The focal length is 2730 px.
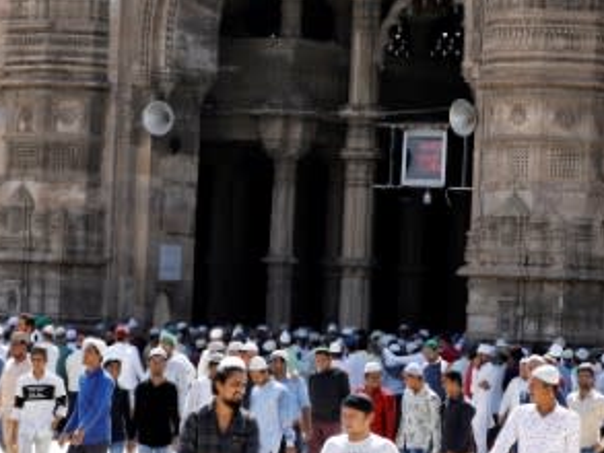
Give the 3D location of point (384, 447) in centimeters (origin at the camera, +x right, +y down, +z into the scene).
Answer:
(39, 106, 1312)

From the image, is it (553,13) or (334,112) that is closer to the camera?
(553,13)

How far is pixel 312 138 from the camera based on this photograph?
36.0 meters

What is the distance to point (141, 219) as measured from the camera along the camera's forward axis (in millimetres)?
33689

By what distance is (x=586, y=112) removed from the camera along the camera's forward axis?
2926 cm

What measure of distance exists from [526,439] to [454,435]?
187 inches

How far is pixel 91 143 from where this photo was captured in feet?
109

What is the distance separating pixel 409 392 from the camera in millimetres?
20809

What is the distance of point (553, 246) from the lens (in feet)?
95.6

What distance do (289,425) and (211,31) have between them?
44.8 feet

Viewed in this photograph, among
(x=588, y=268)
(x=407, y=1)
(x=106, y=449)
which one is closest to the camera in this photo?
(x=106, y=449)

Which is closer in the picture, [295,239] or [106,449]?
[106,449]

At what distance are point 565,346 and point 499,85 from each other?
295cm

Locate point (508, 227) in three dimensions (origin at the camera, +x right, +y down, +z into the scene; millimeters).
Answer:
(2216, 11, 29423)

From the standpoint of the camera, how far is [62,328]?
31.5 metres

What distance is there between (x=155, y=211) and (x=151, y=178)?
423 mm

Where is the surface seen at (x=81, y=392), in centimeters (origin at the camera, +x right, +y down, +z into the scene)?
(-152, 114, 1890)

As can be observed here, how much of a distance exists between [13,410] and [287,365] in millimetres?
2840

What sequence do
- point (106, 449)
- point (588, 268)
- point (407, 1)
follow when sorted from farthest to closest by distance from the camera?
point (407, 1)
point (588, 268)
point (106, 449)

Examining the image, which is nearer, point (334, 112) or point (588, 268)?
point (588, 268)

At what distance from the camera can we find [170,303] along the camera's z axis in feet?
112

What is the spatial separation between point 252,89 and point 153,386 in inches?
681

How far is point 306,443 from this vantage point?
2151 cm
